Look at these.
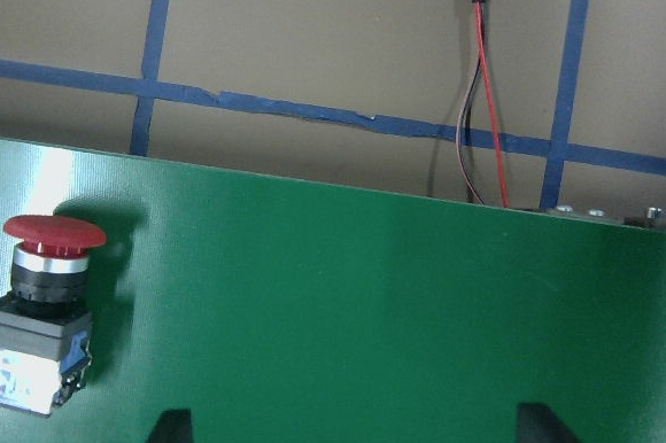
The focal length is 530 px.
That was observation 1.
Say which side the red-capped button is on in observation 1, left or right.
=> left
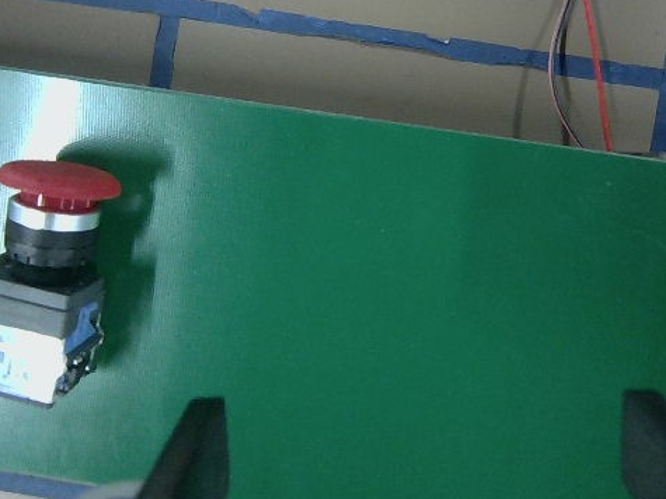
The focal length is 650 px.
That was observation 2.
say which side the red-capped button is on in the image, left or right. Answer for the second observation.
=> left
